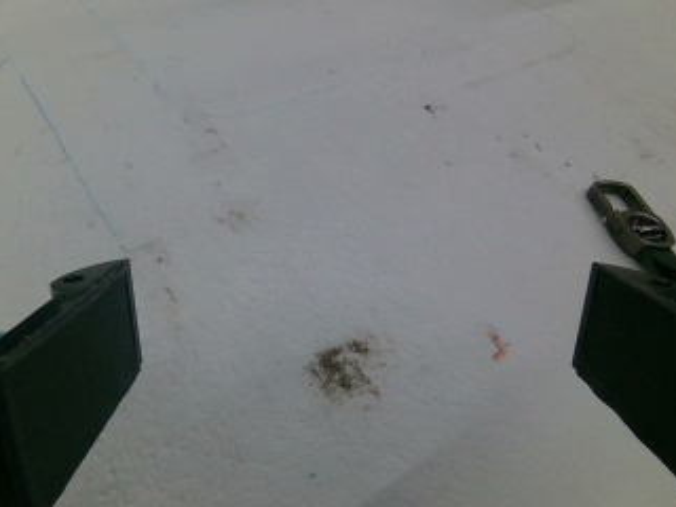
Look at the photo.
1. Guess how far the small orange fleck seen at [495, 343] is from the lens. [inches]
6
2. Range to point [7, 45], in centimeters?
23
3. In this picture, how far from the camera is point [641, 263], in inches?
8
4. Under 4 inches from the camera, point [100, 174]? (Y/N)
N
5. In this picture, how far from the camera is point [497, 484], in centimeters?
13
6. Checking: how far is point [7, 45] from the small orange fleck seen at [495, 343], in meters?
0.28
